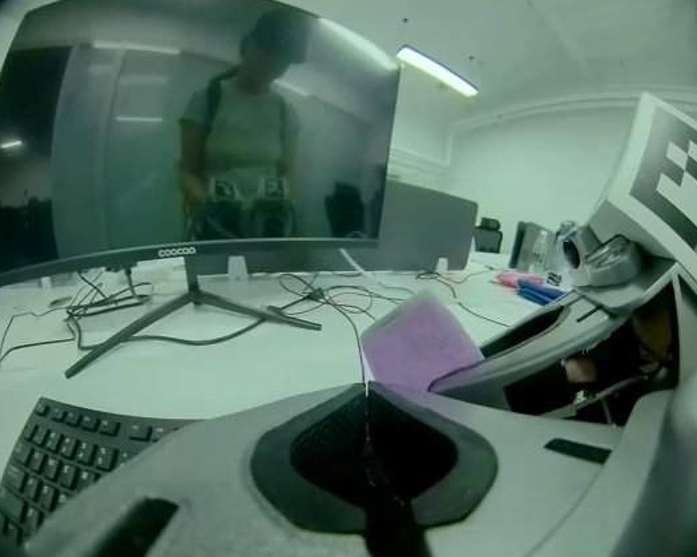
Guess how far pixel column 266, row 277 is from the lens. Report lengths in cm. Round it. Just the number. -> 45
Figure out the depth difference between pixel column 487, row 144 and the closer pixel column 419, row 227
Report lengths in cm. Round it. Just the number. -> 201
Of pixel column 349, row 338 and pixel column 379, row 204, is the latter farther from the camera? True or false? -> true
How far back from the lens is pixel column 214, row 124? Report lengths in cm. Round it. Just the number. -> 18
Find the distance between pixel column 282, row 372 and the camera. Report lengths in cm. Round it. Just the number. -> 19
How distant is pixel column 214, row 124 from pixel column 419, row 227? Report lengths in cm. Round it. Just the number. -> 50
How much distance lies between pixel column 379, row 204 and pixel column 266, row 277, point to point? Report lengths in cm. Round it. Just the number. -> 30
